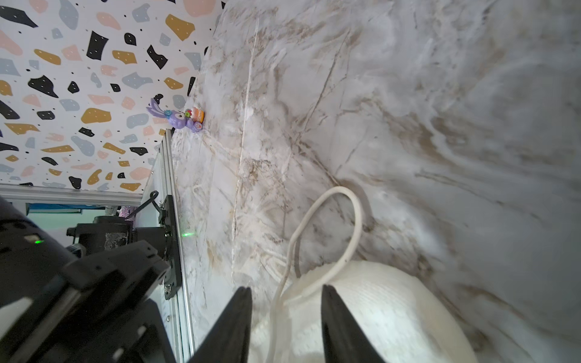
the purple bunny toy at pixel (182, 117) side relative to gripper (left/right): left
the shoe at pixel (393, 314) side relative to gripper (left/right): right
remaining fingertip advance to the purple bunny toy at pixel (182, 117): 32 cm
